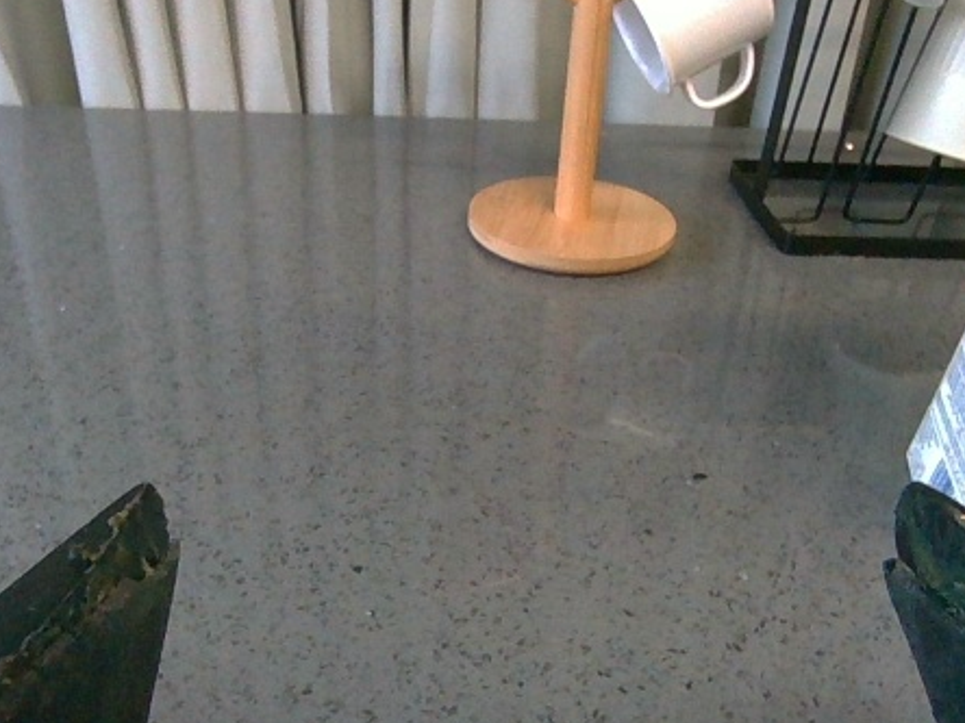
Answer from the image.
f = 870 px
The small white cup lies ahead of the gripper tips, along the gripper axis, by 39.3 cm.
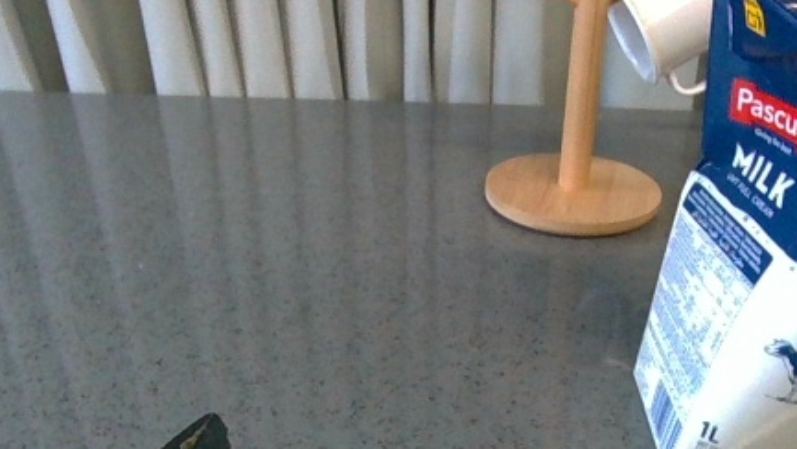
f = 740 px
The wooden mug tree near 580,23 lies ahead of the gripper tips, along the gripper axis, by 40.9 cm.
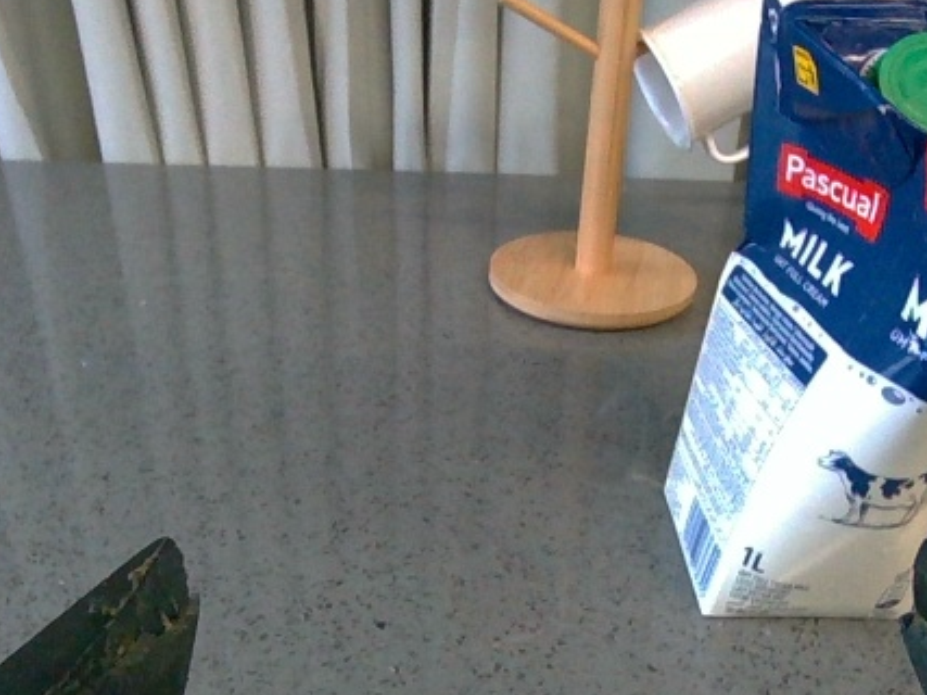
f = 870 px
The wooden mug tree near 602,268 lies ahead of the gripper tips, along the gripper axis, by 41.1 cm.
